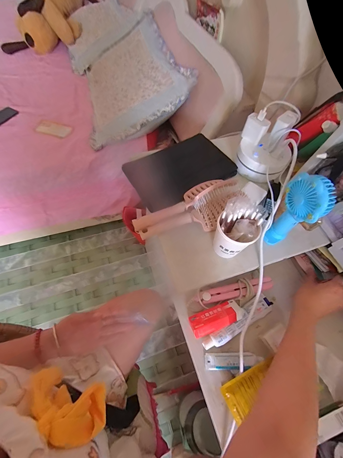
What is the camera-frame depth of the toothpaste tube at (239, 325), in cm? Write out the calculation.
Opposite edges: (204, 348), (269, 300)
Physical span parallel to the image plane ≈ 17.0 cm
Span in pixels = √((269 - 204)² + (348 - 300)²) = 81 px
Focal length ≈ 210 px
Depth = focal length · physical span / span in pixels = 210 · 17.0 / 81 = 44.1 cm
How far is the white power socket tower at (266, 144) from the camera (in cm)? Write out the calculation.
Opposite edges: (261, 111), (261, 183)
Physical span parallel to the image plane ≈ 17.1 cm
Span in pixels = 183 - 111 = 72 px
Depth = focal length · physical span / span in pixels = 210 · 17.1 / 72 = 49.9 cm
